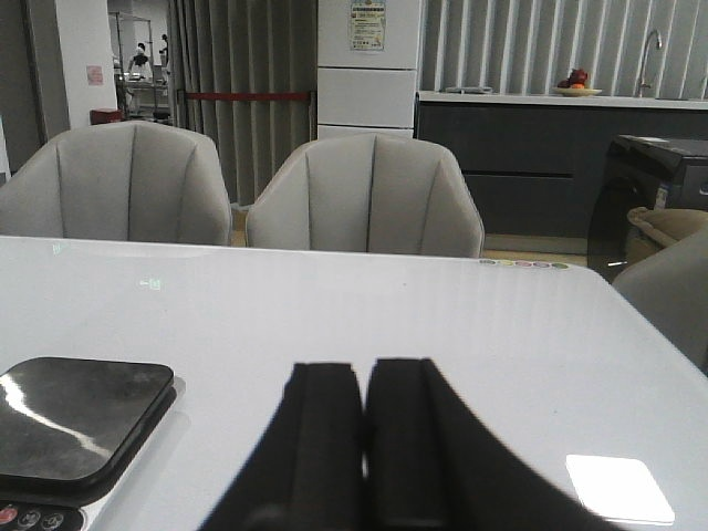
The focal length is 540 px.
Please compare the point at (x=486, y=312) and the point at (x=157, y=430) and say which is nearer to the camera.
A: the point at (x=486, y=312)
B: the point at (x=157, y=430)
B
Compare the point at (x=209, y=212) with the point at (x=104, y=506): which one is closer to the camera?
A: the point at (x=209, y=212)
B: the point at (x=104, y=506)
B
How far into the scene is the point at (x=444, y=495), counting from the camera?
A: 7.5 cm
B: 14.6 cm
A
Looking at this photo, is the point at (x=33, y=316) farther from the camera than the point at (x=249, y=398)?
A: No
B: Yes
B
